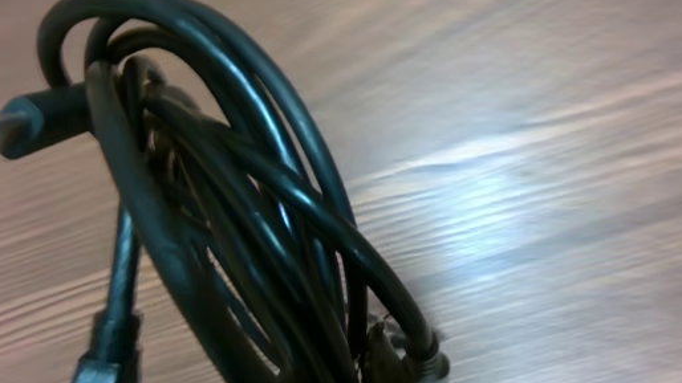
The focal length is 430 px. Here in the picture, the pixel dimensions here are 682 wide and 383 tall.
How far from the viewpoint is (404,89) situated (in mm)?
291

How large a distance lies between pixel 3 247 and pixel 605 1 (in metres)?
0.464

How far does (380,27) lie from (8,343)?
1.163 ft

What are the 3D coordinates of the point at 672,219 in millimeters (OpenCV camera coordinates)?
(193, 16, 244)

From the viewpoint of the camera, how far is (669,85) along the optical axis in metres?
0.257

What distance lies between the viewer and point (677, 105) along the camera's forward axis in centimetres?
25.4

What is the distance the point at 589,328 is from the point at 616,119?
0.127 m

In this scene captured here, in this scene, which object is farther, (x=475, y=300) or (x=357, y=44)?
(x=357, y=44)

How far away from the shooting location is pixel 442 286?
0.263 metres

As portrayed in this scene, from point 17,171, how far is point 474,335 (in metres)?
0.361

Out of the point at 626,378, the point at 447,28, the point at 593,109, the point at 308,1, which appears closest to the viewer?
the point at 626,378

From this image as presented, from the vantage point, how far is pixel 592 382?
23.7cm

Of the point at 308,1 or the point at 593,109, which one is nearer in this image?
the point at 593,109

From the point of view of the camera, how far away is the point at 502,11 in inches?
11.28

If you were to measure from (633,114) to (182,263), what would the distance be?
0.937 ft

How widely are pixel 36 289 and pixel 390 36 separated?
0.317 meters

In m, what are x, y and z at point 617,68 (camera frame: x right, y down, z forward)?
(0.173, -0.077, 0.265)

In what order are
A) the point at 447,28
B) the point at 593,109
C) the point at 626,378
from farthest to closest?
the point at 447,28
the point at 593,109
the point at 626,378

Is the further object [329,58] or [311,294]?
[329,58]

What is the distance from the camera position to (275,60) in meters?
0.314

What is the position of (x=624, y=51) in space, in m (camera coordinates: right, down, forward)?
(0.178, -0.088, 0.266)

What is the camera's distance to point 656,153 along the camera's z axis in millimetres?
252

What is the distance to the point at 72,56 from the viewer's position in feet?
1.135
